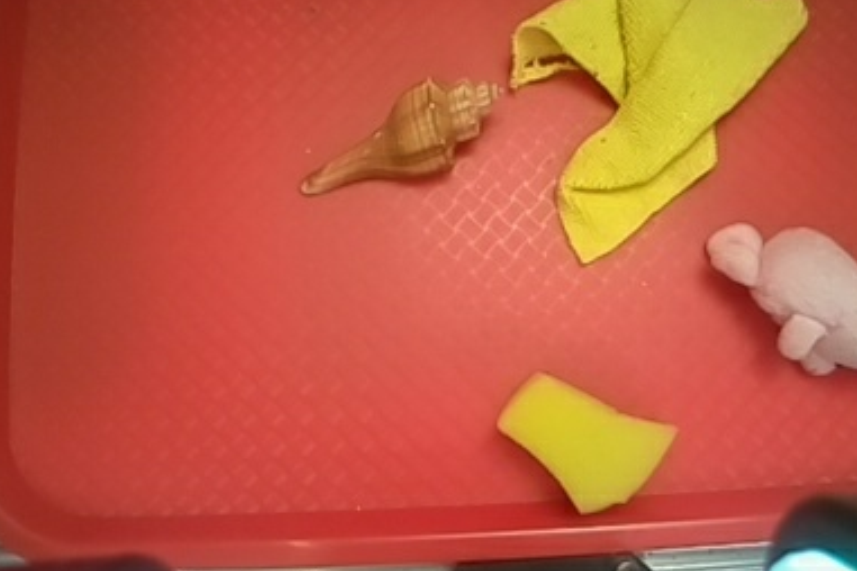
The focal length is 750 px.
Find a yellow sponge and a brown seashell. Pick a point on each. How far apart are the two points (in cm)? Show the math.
Yellow sponge: at (585, 439), depth: about 26.4 cm
Brown seashell: at (406, 136), depth: about 28.1 cm
Gap in the image plane: about 13.0 cm
Depth gap = 28.1 - 26.4 = 1.7 cm
Straight-line distance = sqrt(gap in the image plane^2 + depth gap^2) = sqrt(13.0^2 + 1.7^2) = 13.1 cm
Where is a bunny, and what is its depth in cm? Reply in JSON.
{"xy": [835, 302], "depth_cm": 26.4}
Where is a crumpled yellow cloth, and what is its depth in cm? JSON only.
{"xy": [660, 79], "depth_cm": 28.5}
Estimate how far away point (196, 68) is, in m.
0.311
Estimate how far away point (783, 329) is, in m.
0.272
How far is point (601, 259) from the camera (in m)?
0.300
